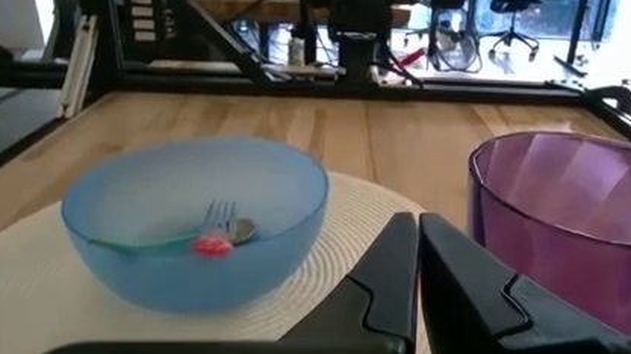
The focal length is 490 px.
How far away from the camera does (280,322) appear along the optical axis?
12.75 inches

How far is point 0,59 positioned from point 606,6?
15.781 feet

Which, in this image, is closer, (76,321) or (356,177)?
(76,321)

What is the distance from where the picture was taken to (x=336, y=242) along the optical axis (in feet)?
1.322

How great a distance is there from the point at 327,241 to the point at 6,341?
0.702 feet

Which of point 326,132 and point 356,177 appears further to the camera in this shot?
point 326,132

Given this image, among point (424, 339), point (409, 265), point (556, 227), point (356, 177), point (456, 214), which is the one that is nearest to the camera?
point (409, 265)

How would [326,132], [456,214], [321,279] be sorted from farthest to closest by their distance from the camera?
1. [326,132]
2. [456,214]
3. [321,279]

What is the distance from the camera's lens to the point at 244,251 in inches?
11.04

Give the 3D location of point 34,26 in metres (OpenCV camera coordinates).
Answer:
(-2.029, -1.101, 3.813)

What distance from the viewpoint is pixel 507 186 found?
0.195 metres

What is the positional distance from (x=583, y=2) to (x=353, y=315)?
483.2 centimetres

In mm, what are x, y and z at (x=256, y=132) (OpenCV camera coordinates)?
(-70, -55, 618)

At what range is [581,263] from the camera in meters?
0.132

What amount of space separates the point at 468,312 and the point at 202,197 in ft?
1.214

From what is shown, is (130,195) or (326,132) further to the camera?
(326,132)

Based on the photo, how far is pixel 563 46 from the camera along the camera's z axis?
426.1 cm

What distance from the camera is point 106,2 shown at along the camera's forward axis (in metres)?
0.691

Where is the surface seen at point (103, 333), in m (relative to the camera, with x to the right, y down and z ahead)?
(-0.126, 0.094, 0.319)

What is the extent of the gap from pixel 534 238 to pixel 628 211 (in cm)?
7.7

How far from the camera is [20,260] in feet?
1.267

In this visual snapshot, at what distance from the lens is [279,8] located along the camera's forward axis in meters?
1.631

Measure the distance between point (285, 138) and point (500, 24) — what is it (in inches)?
167.08
